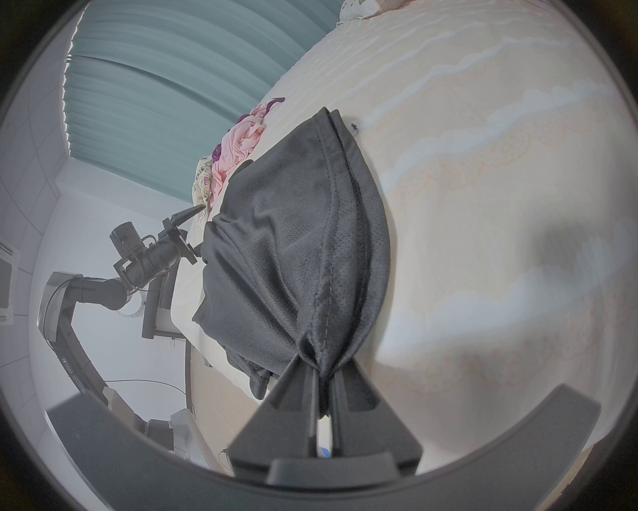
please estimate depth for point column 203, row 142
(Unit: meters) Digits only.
1.414
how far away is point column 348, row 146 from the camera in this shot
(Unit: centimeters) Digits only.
10.7
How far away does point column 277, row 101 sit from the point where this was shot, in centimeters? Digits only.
36.4
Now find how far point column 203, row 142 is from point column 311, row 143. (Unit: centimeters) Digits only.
210.1
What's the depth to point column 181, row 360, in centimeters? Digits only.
193.3
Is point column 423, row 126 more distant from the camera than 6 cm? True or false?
true
